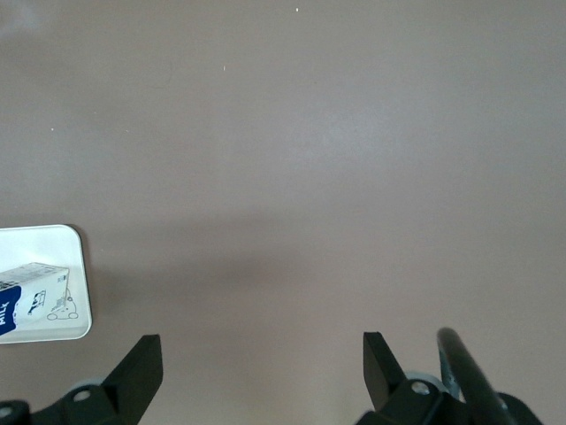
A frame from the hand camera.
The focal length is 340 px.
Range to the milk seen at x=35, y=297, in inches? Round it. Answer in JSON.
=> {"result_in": 22}
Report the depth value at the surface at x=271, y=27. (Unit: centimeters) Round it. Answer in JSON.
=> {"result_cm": 58}
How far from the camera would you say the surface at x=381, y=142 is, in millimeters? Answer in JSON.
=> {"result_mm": 600}
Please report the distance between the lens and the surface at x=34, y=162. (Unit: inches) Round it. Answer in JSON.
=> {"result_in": 24}
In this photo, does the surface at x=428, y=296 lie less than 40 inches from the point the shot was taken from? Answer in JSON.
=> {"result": true}
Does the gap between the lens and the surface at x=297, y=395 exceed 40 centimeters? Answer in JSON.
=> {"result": true}
